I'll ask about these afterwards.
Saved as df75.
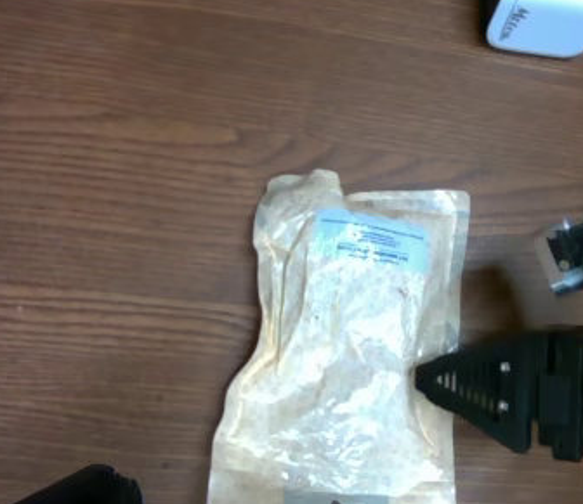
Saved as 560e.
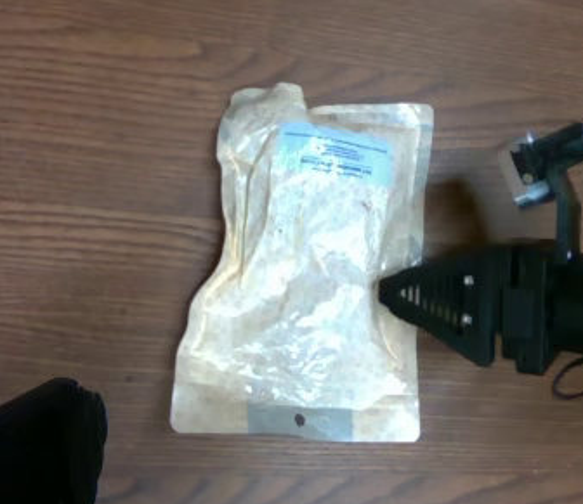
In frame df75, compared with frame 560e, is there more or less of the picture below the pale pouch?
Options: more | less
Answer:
less
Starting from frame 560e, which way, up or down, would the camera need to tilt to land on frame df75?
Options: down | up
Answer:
up
